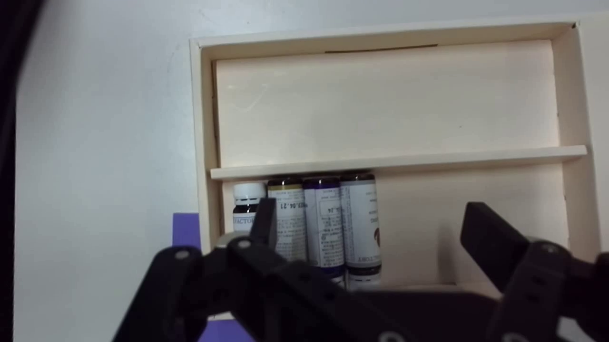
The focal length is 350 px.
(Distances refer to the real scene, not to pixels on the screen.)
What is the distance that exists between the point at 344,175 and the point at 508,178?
117 mm

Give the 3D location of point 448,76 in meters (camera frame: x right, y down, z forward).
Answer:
(0.100, -0.069, 0.247)

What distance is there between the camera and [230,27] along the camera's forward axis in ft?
0.827

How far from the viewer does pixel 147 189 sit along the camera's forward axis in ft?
0.813

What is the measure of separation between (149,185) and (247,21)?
0.137 metres

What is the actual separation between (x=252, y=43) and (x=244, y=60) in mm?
20

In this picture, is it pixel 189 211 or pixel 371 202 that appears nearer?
pixel 371 202

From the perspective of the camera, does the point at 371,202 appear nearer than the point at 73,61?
Yes

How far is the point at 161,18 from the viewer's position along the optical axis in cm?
25.3

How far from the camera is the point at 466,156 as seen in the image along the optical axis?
0.221 m

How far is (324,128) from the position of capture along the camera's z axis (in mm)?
246

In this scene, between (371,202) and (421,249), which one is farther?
(421,249)

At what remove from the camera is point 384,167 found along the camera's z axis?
22.5 cm

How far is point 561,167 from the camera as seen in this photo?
0.801 ft

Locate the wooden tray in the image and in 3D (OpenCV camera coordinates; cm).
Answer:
(196, 119), at (-6.9, -3.4, 22.1)

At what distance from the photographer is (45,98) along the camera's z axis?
0.251m

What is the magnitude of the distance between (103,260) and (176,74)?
0.141 m

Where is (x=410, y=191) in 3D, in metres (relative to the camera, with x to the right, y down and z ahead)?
(0.073, 0.013, 0.244)
